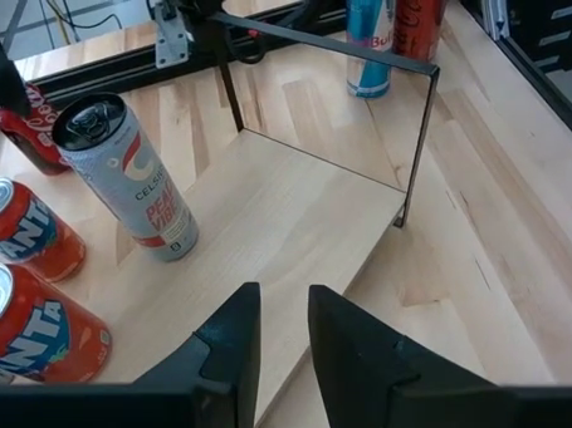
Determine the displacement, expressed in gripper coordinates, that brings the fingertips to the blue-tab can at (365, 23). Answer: Right by 0.113 meters, then up by 0.115 meters, then forward by 0.380 meters.
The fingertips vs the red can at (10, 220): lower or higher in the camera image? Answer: Lower.
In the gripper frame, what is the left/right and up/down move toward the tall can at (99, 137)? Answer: Left by 0.108 meters, then up by 0.021 meters.
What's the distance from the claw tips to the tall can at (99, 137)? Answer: 0.208 meters.
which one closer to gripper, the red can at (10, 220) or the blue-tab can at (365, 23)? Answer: The red can.
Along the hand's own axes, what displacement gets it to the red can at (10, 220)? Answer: Left by 0.226 meters, then down by 0.062 meters, then forward by 0.251 meters.
